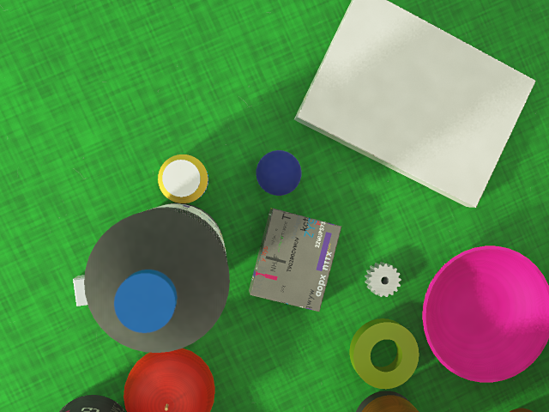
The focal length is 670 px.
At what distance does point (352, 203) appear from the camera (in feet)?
2.176

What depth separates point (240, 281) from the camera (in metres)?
0.655

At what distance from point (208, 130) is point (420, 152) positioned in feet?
0.674

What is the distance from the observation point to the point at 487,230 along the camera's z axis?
2.219 feet

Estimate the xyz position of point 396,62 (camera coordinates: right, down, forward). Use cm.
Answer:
(11.6, -13.7, 63.7)

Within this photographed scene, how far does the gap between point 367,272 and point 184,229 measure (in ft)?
0.991

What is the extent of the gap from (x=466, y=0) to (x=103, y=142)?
384 mm

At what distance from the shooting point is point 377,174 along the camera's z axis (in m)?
0.665

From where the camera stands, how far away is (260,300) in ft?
2.157

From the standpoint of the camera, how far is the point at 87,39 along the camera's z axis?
63.7cm

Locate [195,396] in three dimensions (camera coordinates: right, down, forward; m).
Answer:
(-0.068, 0.165, 0.585)

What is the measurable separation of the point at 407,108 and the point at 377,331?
21.7cm

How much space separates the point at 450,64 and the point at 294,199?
199 mm

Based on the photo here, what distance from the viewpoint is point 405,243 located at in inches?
26.34

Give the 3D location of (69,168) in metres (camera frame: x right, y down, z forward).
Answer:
(-0.192, -0.035, 0.639)

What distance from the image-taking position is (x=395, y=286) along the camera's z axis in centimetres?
65.0

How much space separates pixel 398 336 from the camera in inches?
25.63

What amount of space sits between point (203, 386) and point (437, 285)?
0.805 ft
